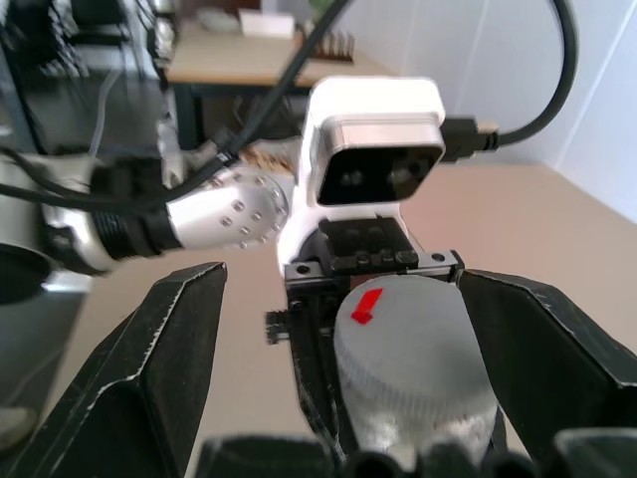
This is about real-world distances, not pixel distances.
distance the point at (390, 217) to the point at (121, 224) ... 0.150 m.
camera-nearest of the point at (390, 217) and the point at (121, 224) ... The point at (390, 217).
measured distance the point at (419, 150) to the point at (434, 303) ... 0.051 m.
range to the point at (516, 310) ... 0.078 m.
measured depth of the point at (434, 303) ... 0.113 m.
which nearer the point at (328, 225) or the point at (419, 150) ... The point at (419, 150).
